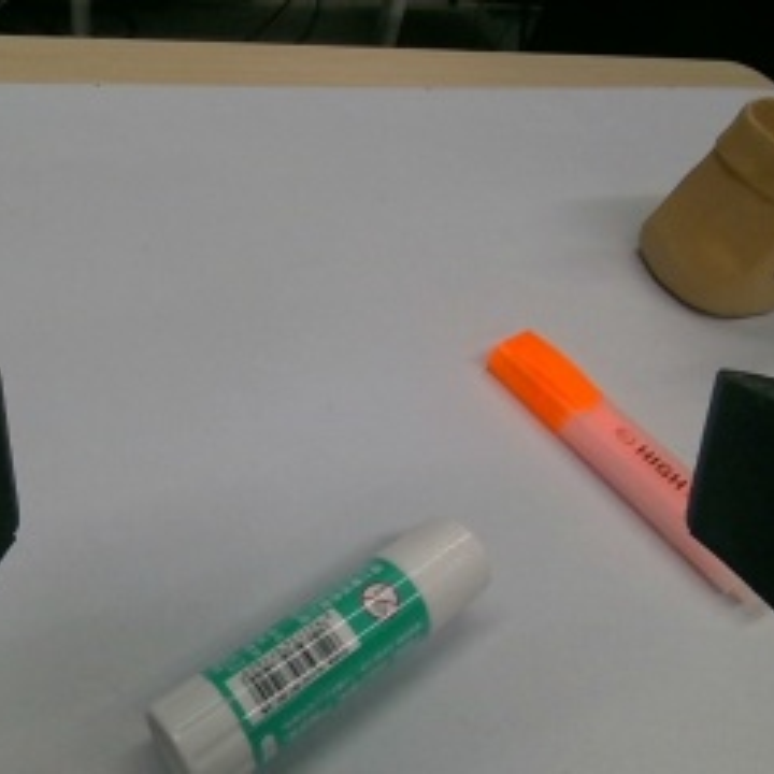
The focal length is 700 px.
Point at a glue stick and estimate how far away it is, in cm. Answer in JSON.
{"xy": [243, 707], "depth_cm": 15.8}
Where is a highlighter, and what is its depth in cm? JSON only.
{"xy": [630, 459], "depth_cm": 24.5}
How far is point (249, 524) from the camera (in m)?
0.216
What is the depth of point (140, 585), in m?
0.197
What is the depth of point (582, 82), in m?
0.532
